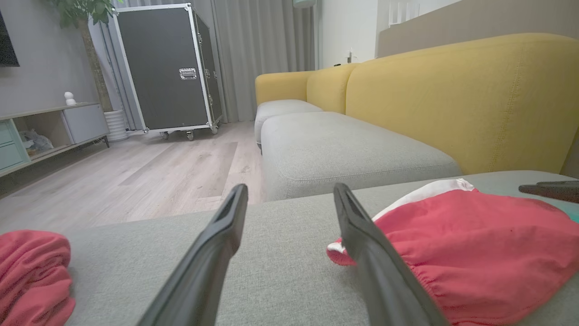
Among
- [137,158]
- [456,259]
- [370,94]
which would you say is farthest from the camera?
[137,158]

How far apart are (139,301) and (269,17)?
3.737 meters

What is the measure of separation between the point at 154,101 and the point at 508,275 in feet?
9.002

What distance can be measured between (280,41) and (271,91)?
110.6 centimetres

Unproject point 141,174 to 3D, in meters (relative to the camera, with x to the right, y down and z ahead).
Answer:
(-1.075, 0.014, 1.586)

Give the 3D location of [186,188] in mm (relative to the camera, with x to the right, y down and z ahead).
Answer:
(-636, 93, 1363)

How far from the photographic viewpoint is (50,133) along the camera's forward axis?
1.864m

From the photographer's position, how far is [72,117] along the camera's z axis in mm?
1910

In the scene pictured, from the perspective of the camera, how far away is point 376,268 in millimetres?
70

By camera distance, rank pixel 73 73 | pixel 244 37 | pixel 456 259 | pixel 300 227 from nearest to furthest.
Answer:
pixel 456 259, pixel 300 227, pixel 73 73, pixel 244 37

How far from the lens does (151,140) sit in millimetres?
2610

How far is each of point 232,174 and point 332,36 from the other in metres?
2.121

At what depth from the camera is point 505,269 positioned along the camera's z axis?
0.170 metres

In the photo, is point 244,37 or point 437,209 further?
point 244,37

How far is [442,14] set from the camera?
1.063 meters

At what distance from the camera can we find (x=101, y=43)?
2804 mm

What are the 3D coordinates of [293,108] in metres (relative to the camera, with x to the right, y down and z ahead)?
(0.031, -0.541, 1.867)

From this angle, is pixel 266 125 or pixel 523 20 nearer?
pixel 523 20

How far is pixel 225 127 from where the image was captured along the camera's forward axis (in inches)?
121.16

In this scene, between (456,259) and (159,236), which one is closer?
(456,259)

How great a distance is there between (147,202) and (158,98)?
150.7 cm

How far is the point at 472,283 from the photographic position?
0.165 m

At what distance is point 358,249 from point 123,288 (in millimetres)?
273
